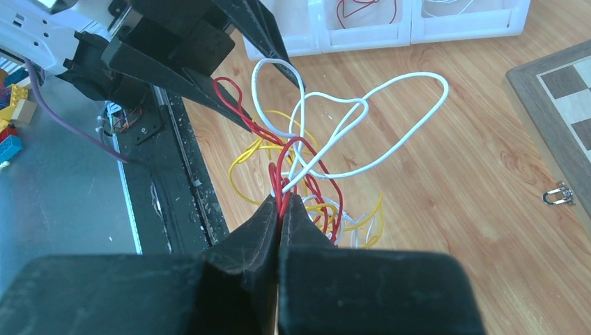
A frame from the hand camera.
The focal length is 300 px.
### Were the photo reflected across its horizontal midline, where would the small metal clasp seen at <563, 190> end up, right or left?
Right.

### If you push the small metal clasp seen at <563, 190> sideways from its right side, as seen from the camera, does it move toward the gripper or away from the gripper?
Toward the gripper.

